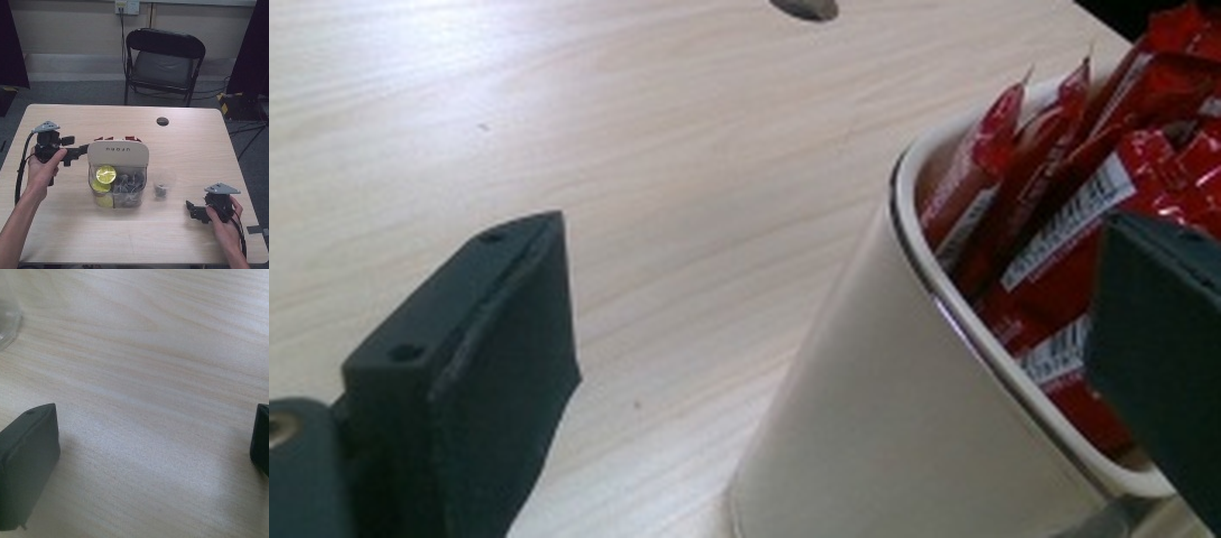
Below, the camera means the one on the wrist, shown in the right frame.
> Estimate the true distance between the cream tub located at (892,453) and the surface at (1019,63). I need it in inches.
15.6 in.
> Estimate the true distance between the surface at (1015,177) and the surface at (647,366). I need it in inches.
5.9 in.
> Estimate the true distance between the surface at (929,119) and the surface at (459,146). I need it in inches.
9.5 in.
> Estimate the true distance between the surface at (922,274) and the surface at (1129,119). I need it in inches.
2.4 in.
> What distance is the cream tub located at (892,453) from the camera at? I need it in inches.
6.0 in.
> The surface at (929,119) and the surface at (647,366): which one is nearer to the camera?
The surface at (647,366).
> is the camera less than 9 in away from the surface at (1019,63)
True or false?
False.
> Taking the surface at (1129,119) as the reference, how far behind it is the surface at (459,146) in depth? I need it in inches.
5.8 in.
